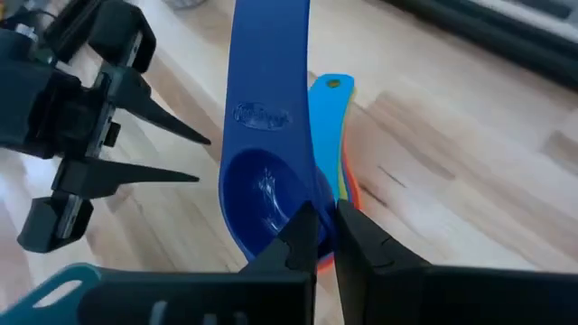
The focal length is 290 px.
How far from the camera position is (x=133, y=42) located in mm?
224

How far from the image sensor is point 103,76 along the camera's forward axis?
0.213 metres

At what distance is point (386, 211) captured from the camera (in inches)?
8.98

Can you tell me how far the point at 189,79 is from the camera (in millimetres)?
348

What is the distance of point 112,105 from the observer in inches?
8.74

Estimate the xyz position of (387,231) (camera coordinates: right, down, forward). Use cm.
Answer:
(7.4, 5.1, 22.4)

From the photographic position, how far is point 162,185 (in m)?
0.317

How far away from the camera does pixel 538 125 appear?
20.7 centimetres

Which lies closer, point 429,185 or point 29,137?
point 29,137

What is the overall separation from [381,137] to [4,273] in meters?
0.481

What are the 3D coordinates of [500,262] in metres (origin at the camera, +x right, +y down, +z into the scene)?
(0.140, 0.065, 0.194)

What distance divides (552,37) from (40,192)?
0.565 meters

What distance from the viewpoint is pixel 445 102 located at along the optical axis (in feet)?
0.771

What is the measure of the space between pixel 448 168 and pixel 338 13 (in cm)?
18.9

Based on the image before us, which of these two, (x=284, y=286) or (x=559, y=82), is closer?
(x=284, y=286)

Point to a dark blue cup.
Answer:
(266, 154)

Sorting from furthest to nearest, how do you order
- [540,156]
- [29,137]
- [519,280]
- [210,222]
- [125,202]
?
[125,202] > [210,222] > [540,156] > [29,137] > [519,280]

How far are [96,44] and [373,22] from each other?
9.26 inches
